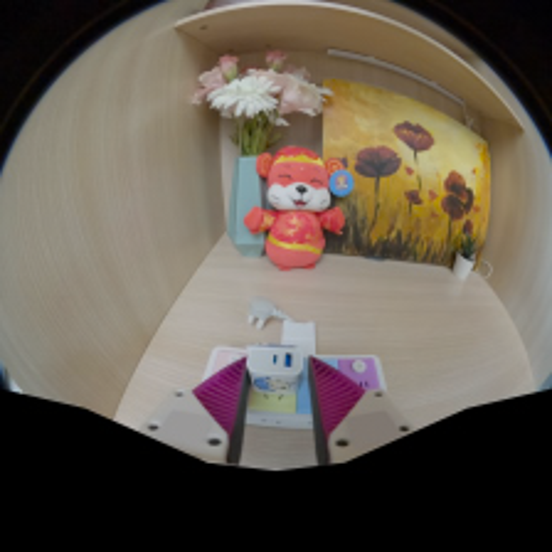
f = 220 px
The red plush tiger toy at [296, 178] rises 21 centimetres from the work surface.
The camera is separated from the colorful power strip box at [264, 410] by 16 centimetres.
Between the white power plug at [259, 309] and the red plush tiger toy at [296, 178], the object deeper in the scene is the red plush tiger toy.
